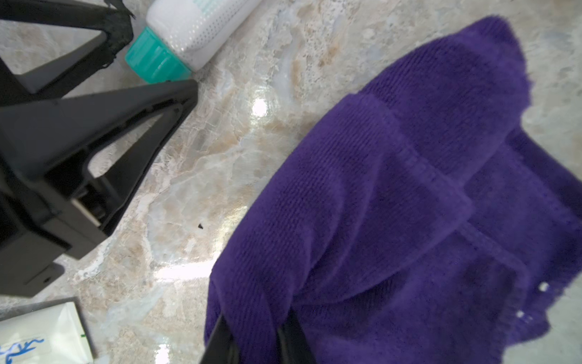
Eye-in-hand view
Please tell me whether pixel column 290, row 332 or pixel column 311, row 125 is farther from the camera.
[a] pixel column 290, row 332
[b] pixel column 311, row 125
[b]
From the camera's viewpoint, is pixel column 142, row 75 closer in than pixel column 488, row 174?
[a] No
[b] Yes
[b]
Tell me the distance from the viewpoint to pixel column 418, row 147.
[a] 16cm
[b] 11cm
[b]
For pixel column 150, row 182 and pixel column 68, row 136, whose distance to the camera is larger?
[a] pixel column 68, row 136
[b] pixel column 150, row 182
[b]
